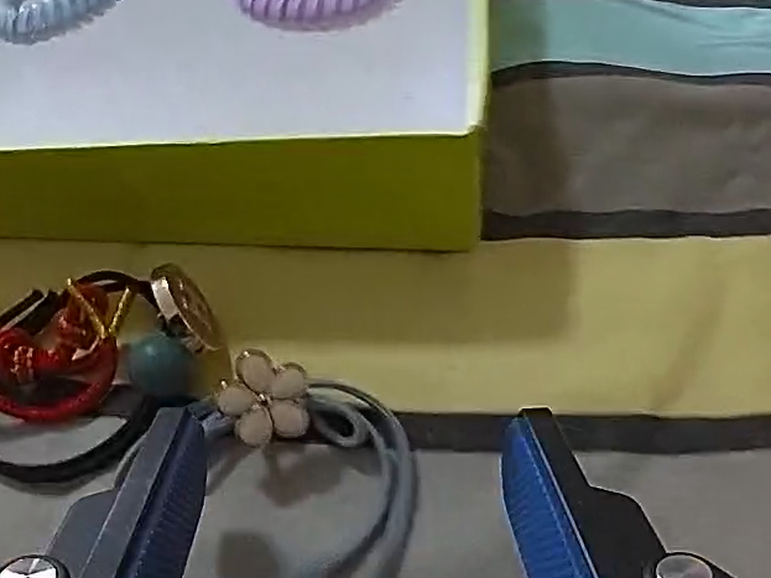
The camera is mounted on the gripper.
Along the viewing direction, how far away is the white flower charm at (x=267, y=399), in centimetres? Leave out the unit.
13.5
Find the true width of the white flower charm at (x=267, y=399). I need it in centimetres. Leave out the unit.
1.7
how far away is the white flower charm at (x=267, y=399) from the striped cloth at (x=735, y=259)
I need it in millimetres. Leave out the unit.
104
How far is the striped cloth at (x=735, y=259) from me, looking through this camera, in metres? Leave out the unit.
0.152
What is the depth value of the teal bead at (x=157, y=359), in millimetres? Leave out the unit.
143
